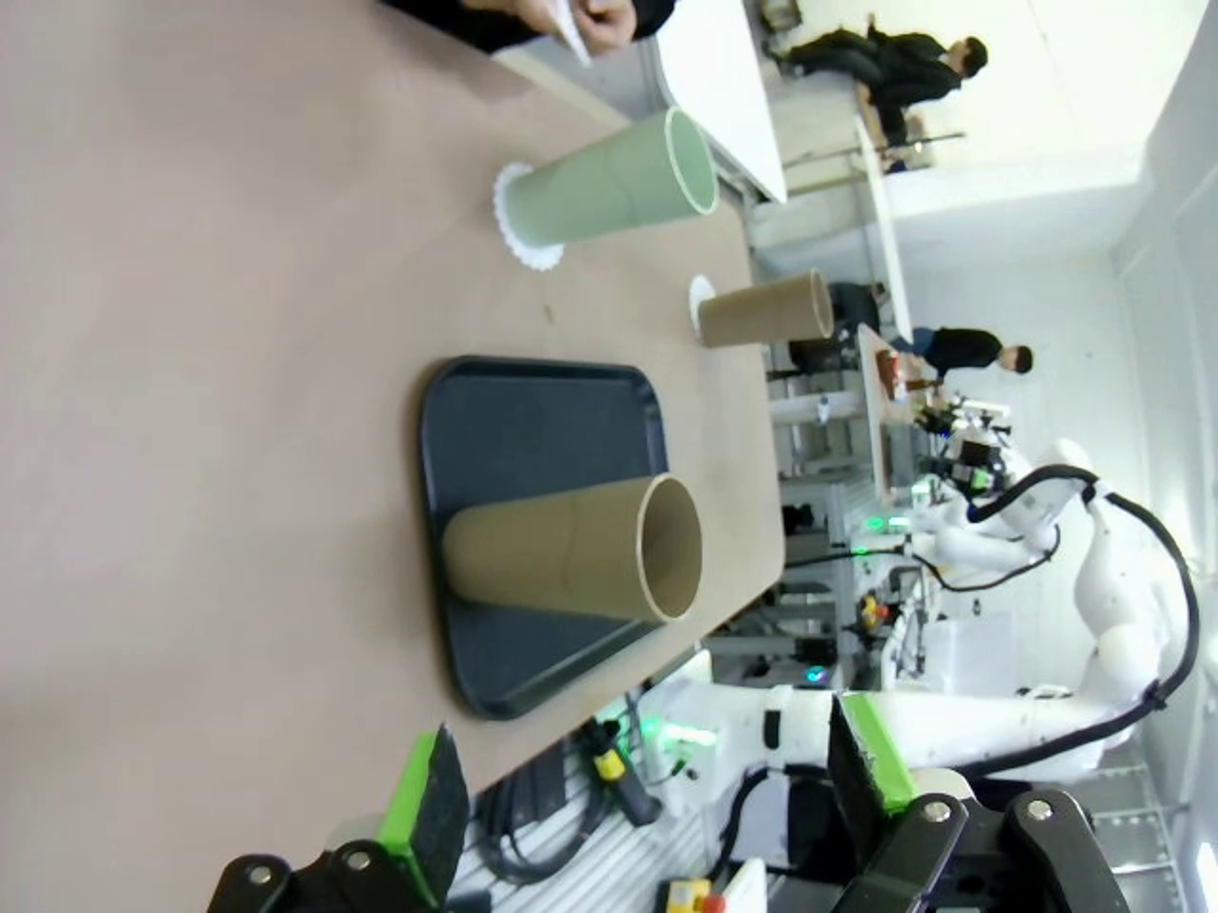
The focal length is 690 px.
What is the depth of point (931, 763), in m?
0.731
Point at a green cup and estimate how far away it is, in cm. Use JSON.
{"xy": [649, 175], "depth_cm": 46.9}
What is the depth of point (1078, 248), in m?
3.579
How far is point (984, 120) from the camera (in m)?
3.471
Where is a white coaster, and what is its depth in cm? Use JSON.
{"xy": [539, 257], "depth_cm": 57.8}
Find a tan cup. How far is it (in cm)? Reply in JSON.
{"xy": [611, 550], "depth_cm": 36.6}
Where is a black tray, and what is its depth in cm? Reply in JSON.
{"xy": [509, 427], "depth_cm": 52.6}
